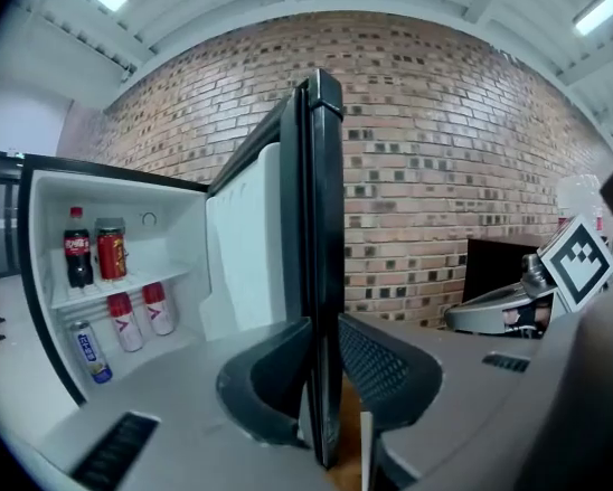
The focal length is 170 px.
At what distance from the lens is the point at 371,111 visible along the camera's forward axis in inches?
21.96

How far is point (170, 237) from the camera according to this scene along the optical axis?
0.466 metres

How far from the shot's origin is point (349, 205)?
2.094 feet

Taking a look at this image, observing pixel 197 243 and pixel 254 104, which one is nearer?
pixel 197 243

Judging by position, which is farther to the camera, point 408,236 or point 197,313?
point 408,236

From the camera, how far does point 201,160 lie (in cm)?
71.6

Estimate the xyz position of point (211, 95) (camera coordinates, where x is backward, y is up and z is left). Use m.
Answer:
(-0.658, 0.801, 0.543)

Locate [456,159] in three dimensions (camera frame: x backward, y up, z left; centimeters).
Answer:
(-52.4, 37.1, -66.8)

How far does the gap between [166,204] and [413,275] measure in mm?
922

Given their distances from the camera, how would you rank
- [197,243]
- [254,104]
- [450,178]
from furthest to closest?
[254,104] → [450,178] → [197,243]

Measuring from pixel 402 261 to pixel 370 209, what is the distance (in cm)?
25.2

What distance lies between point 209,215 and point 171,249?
22.3cm

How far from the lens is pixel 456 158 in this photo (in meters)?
0.523

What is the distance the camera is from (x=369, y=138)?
58.1cm

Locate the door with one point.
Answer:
[319, 225]

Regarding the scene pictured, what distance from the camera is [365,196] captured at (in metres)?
0.623

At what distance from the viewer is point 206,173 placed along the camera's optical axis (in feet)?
2.367

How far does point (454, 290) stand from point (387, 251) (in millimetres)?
401
